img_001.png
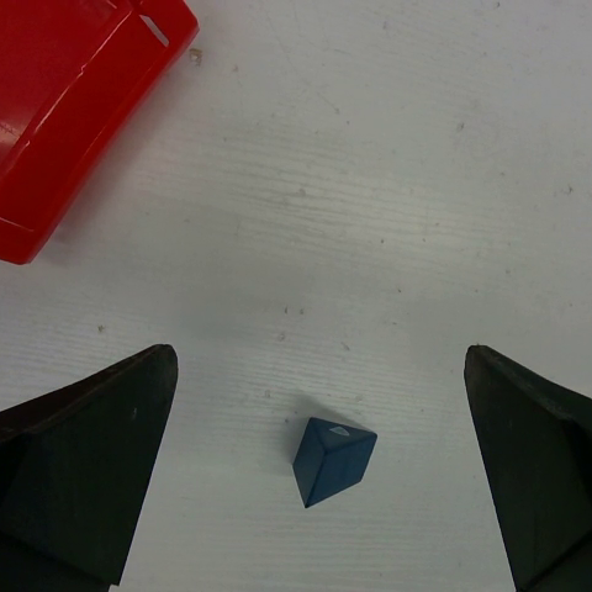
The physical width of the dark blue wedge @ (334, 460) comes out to 3.8 cm.
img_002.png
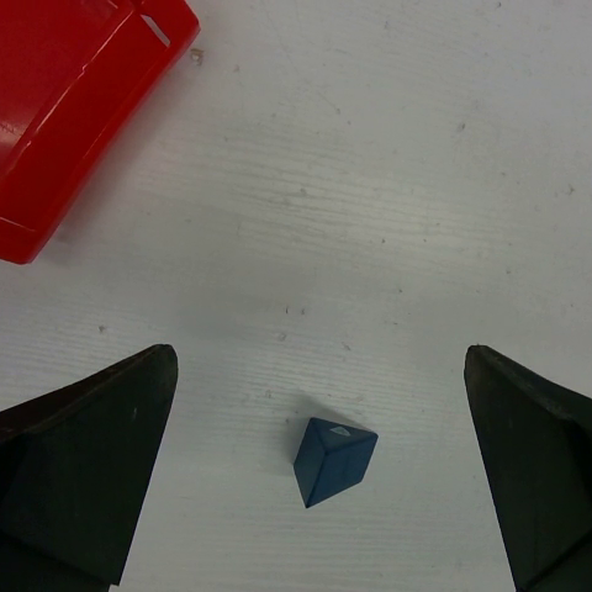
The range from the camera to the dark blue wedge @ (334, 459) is 22.4 cm.
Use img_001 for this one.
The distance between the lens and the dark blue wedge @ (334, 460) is 22.5 cm.
